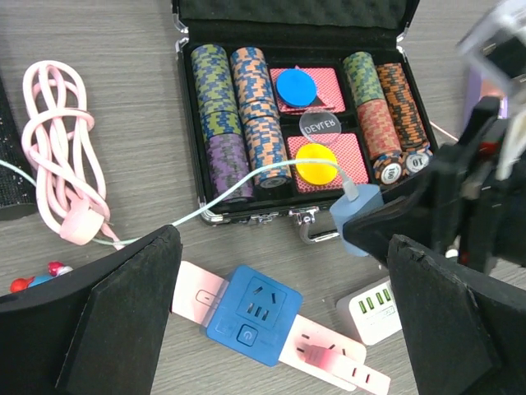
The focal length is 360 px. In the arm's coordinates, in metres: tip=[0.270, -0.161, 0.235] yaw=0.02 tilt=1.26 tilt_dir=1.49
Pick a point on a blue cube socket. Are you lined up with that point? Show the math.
Blue cube socket: pixel (255, 313)
Where the gripper would land if it went straight down: (234, 284)
Error right in the picture ≈ 0.018 m
Error up in the picture ≈ -0.020 m
Picture right, in the arm's axes = (cos(yaw), sin(yaw)) = (cos(0.02), sin(0.02)) = (1.000, 0.020)
Picture up, in the arm's axes = (-sin(yaw), cos(yaw)) = (-0.020, 1.000)
Move = error right × picture right + error up × picture up = 0.018 × (1.000, 0.020) + (-0.020) × (-0.020, 1.000) = (0.018, -0.020) m
Target = tip + move = (0.270, -0.161) + (0.018, -0.020) = (0.288, -0.181) m
Distance to move = √(0.018² + (-0.020)²) = 0.027 m
Lined up (within 0.02 m)? 0.027 ≥ 0.02, so no
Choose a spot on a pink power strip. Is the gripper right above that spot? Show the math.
Pink power strip: pixel (330, 362)
Where the gripper would land if it went straight down: (234, 284)
Error right in the picture ≈ 0.080 m
Error up in the picture ≈ -0.056 m
Picture right, in the arm's axes = (cos(yaw), sin(yaw)) = (cos(0.02), sin(0.02)) = (1.000, 0.020)
Picture up, in the arm's axes = (-sin(yaw), cos(yaw)) = (-0.020, 1.000)
Move = error right × picture right + error up × picture up = 0.080 × (1.000, 0.020) + (-0.056) × (-0.020, 1.000) = (0.081, -0.054) m
Target = tip + move = (0.270, -0.161) + (0.081, -0.054) = (0.351, -0.215) m
Distance to move = √(0.081² + (-0.054)²) = 0.097 m
Lined up (within 0.02 m)? 0.097 ≥ 0.02, so no
